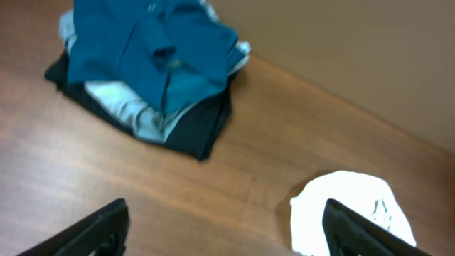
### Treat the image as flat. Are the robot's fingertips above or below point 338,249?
Above

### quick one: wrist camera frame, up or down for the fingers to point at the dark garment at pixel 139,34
Up

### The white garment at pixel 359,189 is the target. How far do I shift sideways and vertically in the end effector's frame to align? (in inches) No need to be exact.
Right 10 inches, down 9 inches

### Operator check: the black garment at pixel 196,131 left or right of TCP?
Left

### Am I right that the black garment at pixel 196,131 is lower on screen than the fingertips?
No

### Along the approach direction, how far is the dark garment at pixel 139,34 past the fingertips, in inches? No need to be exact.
Around 12 inches

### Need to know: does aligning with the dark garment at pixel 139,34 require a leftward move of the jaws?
Yes

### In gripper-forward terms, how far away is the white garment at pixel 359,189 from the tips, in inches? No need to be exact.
Around 11 inches

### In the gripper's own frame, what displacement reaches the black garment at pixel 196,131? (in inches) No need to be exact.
Left 2 inches, down 4 inches, forward 11 inches

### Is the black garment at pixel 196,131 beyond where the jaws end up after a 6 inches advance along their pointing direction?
Yes

